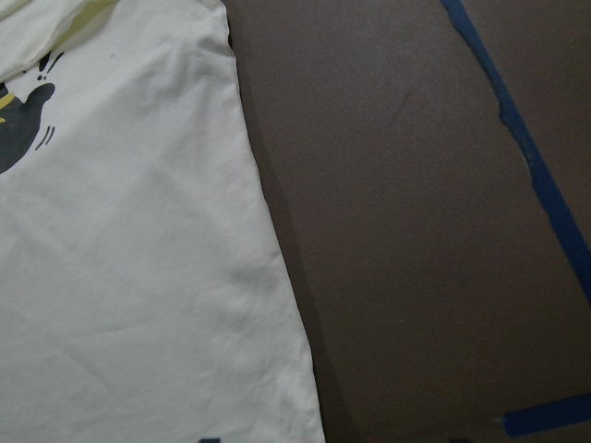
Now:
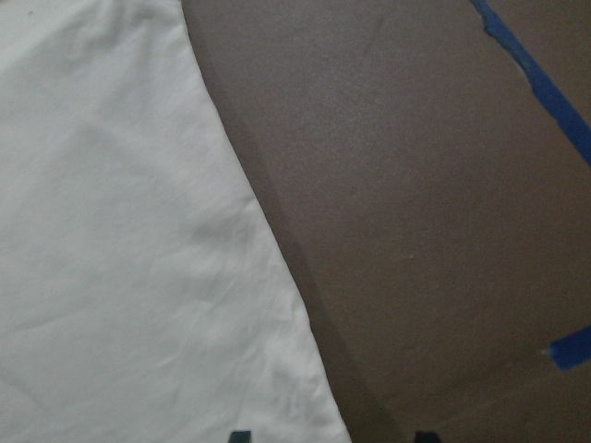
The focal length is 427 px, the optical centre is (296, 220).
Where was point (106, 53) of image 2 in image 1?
[172, 102]
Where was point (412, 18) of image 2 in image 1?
[435, 97]
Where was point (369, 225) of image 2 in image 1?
[371, 289]
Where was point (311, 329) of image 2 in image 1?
[313, 371]
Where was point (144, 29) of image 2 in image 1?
[204, 82]
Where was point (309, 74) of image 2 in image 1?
[338, 142]
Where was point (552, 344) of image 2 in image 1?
[506, 414]
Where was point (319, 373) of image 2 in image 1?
[314, 408]
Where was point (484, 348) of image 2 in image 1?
[449, 408]
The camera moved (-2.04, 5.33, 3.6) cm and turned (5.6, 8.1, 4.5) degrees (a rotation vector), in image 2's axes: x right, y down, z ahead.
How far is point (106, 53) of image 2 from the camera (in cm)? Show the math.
Match in image 1: (172, 102)
Lens distortion: small
Without the rotation = (172, 102) rotated by (-5.6, -8.1, -4.5) degrees = (99, 154)
Shift in y = 154 - 53 = 101 px
Pixels from centre = 154 - 220 = -66 px
Depth = (focal length × move down - pixels from centre × move ahead) / shift = (427 × 5.33 - (-66) × 3.6) / 101 = (2275.91 - (-237.6)) / 101 = 2513.51 / 101 = 24.9 cm
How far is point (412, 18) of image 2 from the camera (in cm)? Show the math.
Match in image 1: (435, 97)
Lens distortion: small
Without the rotation = (435, 97) rotated by (-5.6, -8.1, -4.5) degrees = (361, 137)
Shift in y = 137 - 18 = 119 px
Pixels from centre = 137 - 220 = -83 px
Depth = (focal length × move down - pixels from centre × move ahead) / shift = (427 × 5.33 - (-83) × 3.6) / 119 = (2275.91 - (-298.8)) / 119 = 2574.71 / 119 = 21.6 cm
